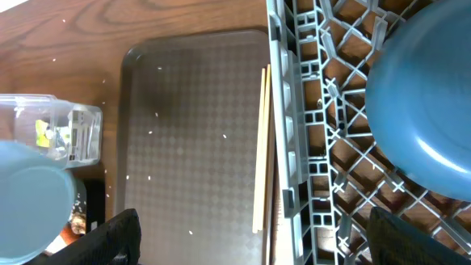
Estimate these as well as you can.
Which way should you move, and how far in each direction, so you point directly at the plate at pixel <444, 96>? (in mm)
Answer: Right: 153 millimeters; up: 11 millimeters
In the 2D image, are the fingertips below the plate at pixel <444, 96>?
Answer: Yes
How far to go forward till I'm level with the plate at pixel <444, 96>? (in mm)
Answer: 135 millimeters
